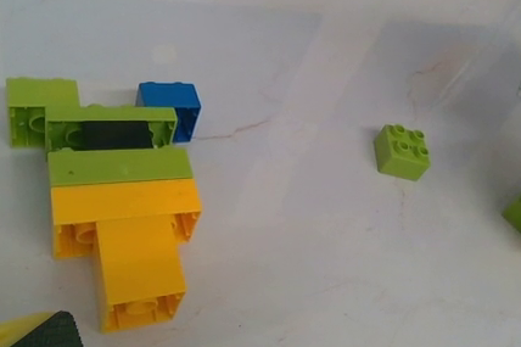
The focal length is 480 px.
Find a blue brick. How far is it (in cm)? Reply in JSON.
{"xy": [175, 95], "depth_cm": 26.6}
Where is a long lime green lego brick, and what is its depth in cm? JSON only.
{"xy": [107, 166], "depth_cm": 21.8}
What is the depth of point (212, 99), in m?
0.320
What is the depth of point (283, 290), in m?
0.249
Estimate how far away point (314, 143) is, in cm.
33.1
